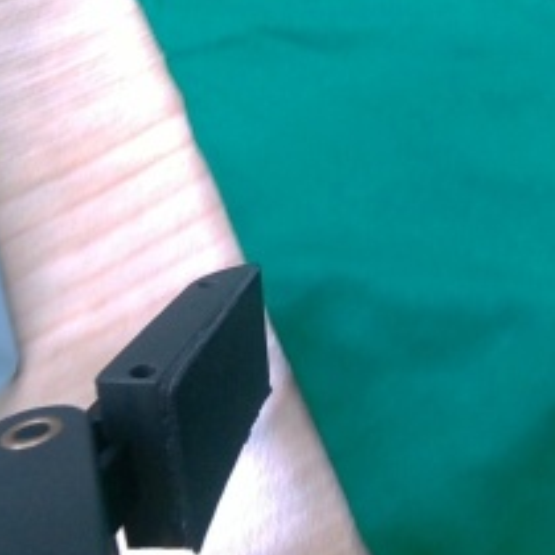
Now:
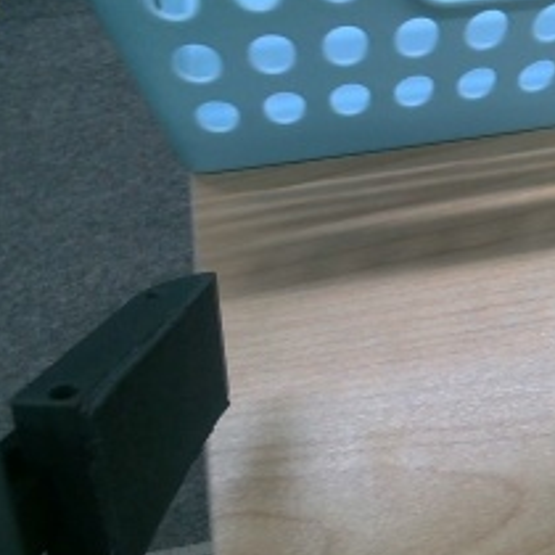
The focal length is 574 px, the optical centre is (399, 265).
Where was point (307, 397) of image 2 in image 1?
out of view
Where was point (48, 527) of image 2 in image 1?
on the gripper
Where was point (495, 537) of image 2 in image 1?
out of view
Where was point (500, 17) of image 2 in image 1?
out of view
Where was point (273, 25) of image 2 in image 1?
out of view
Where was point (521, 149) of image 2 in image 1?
out of view
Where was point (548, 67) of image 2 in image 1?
out of view
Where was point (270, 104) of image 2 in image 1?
out of view
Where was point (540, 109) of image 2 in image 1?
out of view
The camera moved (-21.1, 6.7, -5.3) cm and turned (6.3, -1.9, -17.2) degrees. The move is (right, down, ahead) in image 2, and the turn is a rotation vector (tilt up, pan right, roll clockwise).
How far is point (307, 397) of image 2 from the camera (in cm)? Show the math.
Match in image 1: out of view, so can't triangulate
Depth by eye ~ 12.1 cm
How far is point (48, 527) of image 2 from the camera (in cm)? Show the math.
Match in image 1: it moves with the camera, so can't triangulate
Depth by eye ~ 6.1 cm
